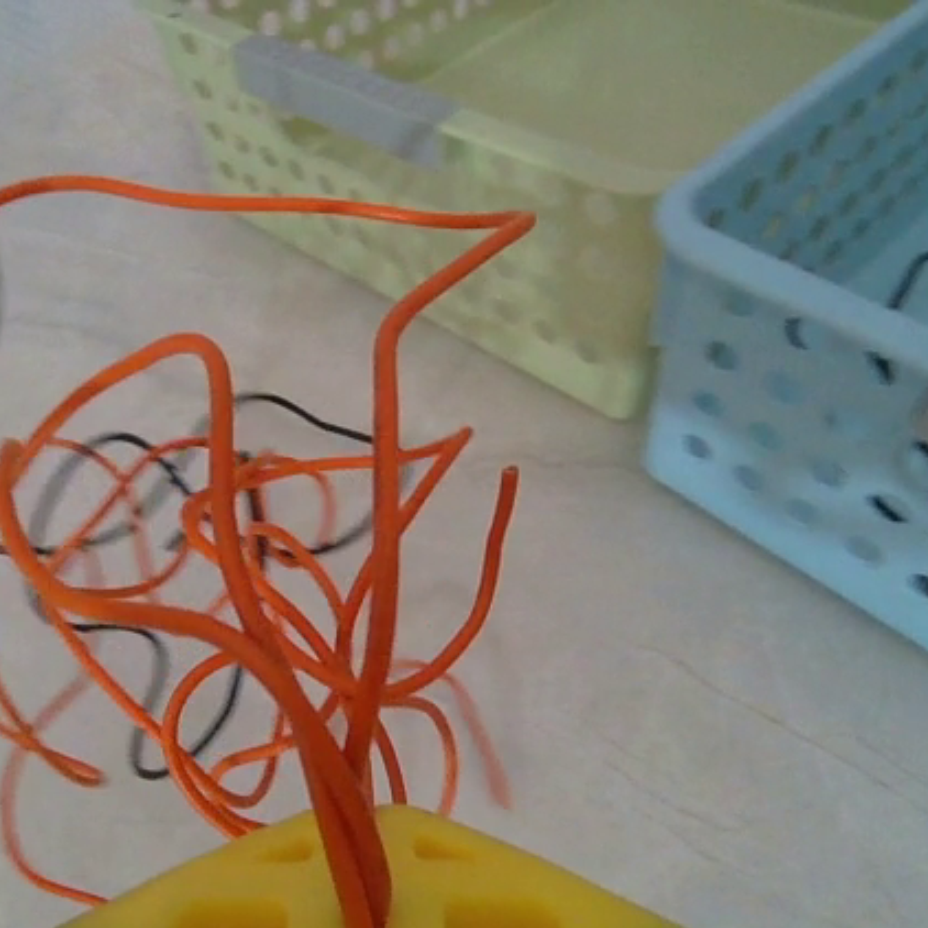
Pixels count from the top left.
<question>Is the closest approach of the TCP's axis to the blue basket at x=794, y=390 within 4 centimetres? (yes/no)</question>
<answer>no</answer>
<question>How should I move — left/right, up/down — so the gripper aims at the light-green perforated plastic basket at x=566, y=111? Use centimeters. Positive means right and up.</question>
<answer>(8.5, 7.1)</answer>
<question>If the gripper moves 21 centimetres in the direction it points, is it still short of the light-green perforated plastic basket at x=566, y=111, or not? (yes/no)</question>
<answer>yes</answer>
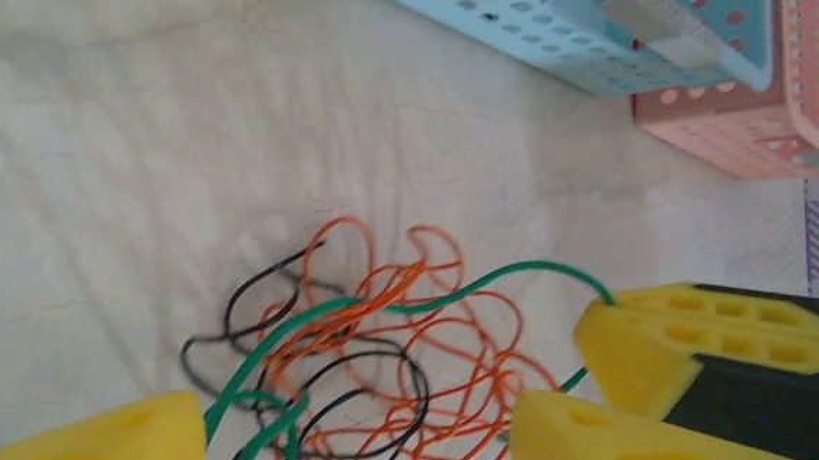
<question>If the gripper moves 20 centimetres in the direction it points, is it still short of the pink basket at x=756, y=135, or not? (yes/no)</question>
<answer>yes</answer>
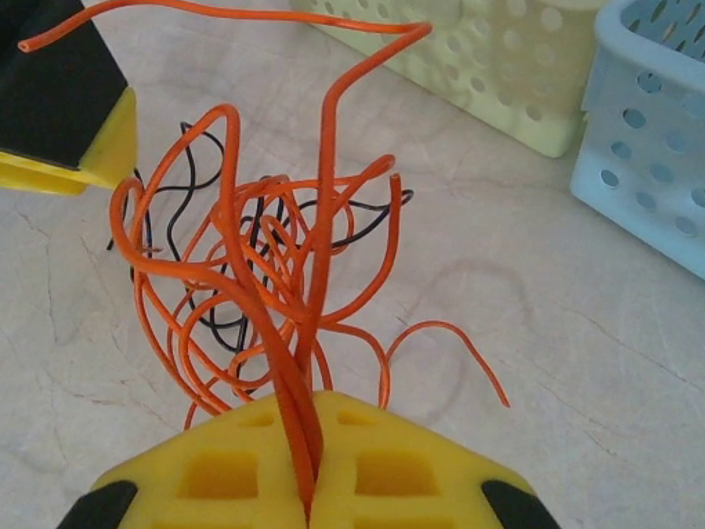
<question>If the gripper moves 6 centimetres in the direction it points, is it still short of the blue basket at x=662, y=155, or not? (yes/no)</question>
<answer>yes</answer>
